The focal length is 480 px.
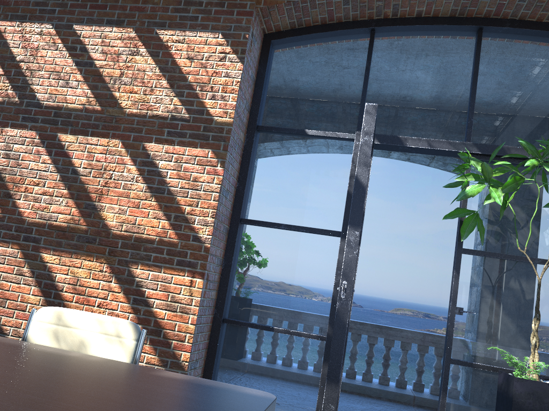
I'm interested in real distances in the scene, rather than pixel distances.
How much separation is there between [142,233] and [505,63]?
3.20 metres

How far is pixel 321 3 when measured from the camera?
382 centimetres

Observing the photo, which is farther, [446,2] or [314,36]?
[314,36]

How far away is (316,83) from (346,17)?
1.94 ft

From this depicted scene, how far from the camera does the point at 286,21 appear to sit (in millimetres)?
4027

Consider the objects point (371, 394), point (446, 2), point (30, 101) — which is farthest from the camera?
point (371, 394)

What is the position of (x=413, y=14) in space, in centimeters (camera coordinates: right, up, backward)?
(115, 174, -393)

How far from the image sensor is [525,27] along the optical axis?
149 inches

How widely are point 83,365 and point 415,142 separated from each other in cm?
305

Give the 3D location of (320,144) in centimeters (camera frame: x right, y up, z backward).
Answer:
(39, 67, -400)

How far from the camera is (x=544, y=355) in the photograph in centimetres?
343

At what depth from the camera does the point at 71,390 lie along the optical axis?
47.4 inches

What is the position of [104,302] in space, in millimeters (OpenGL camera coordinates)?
(-1283, -587, -3582)

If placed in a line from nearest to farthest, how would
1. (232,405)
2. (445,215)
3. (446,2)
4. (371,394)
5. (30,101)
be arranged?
1. (232,405)
2. (445,215)
3. (446,2)
4. (30,101)
5. (371,394)

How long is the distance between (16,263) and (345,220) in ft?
8.62

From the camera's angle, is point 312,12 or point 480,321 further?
point 312,12

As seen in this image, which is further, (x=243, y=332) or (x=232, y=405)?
(x=243, y=332)

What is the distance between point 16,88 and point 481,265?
4083 mm

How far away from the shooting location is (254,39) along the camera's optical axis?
3.93 m

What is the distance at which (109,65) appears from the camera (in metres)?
3.94

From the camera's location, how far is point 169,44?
387 cm

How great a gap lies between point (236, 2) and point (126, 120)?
51.0 inches

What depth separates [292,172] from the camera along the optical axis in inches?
157
